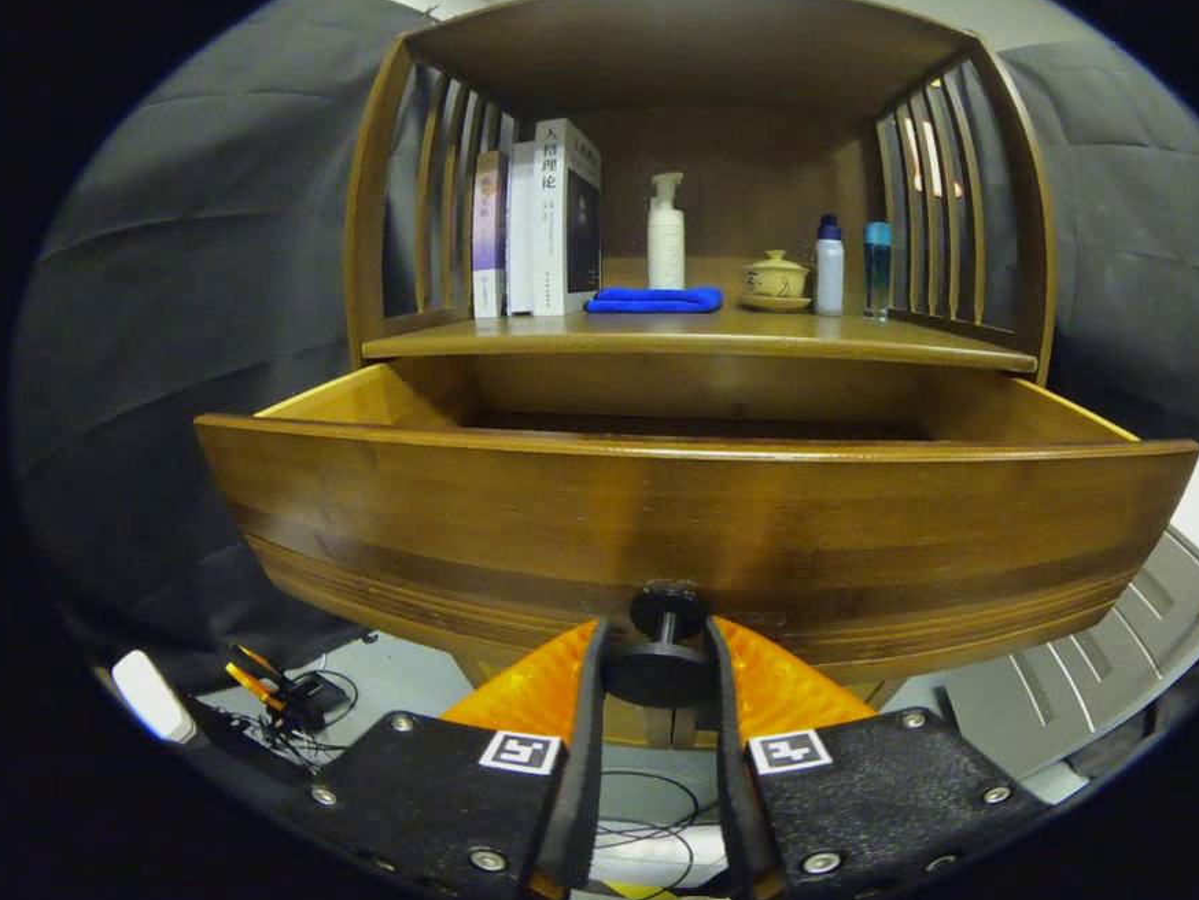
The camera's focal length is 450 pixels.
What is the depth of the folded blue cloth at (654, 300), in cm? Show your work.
Actual size ~ 14.3 cm
Edges: (590, 300), (722, 300)
Size in pixels = 722 - 590 = 132 px
Depth = focal length * actual size / size in pixels = 450 * 14.3 / 132 = 48.8 cm
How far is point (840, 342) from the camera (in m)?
0.271
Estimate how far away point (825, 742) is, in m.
0.058
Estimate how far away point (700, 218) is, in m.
0.558
